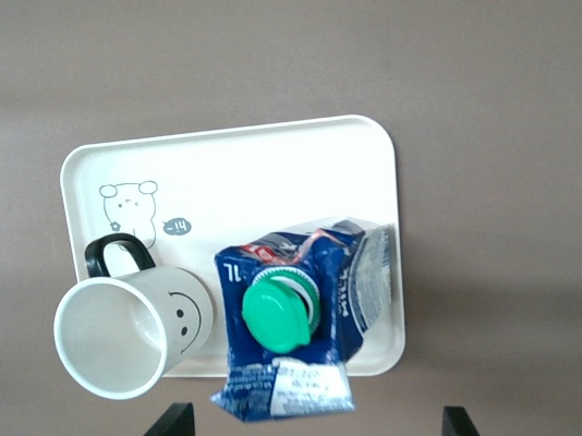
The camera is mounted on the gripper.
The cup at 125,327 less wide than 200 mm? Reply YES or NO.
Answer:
YES
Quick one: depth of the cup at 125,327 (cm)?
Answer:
38.4 cm
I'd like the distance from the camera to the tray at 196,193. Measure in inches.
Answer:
15.0 in
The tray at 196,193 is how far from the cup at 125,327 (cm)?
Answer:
13.9 cm
